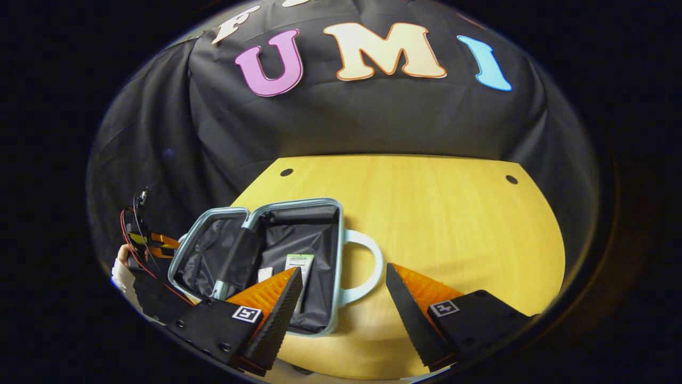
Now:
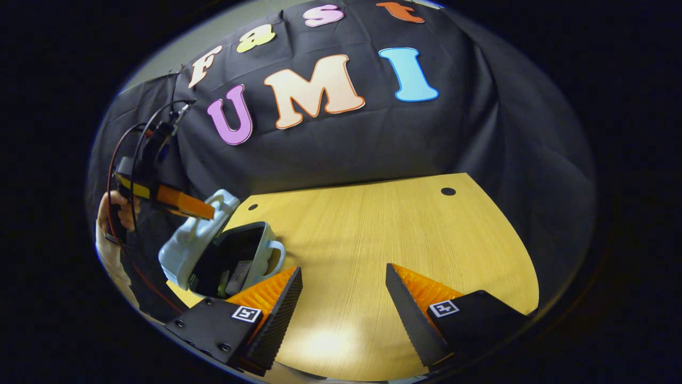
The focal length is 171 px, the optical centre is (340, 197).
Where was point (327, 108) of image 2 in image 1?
[405, 68]
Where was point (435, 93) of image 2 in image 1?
[509, 86]
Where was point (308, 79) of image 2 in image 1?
[383, 36]
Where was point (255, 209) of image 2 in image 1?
[290, 175]
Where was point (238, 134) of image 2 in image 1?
[278, 83]
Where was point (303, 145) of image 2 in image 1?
[368, 103]
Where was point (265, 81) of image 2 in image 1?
[325, 30]
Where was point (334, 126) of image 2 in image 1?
[408, 89]
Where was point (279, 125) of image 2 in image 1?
[341, 75]
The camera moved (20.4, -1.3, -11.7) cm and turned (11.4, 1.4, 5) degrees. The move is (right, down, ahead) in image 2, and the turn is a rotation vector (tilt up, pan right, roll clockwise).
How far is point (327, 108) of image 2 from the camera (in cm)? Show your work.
In image 1: (405, 68)
Lens distortion: too large to triangulate
Estimated depth ≈ 56.7 cm
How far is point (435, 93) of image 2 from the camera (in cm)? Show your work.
In image 1: (509, 86)
Lens distortion: too large to triangulate
Estimated depth ≈ 46.0 cm
